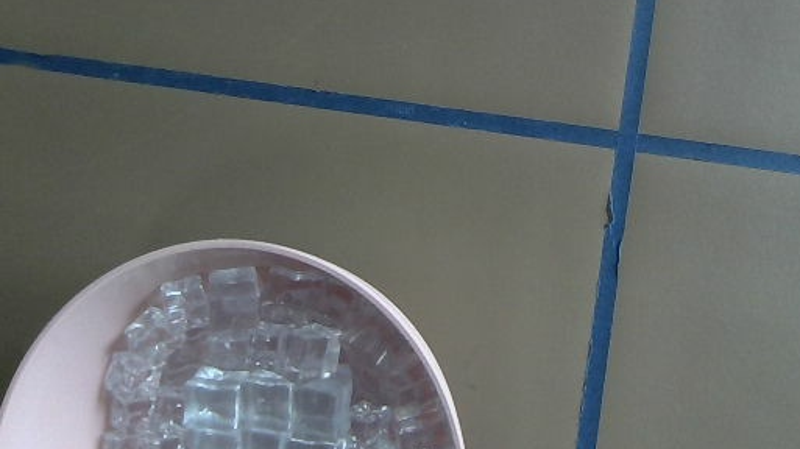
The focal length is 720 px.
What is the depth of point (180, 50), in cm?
41.1
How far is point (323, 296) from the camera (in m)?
0.344
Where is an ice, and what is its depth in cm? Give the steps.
Pixel: (320, 403)
Endpoints: (322, 379), (322, 440)
Apparent span = 440 - 379 = 61 px
Physical span ≈ 2.7 cm
Distance = focal length * physical span / apparent span = 720 * 2.7 / 61 = 31.9 cm
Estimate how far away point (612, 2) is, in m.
0.394
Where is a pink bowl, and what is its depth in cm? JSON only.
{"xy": [53, 410], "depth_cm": 32.6}
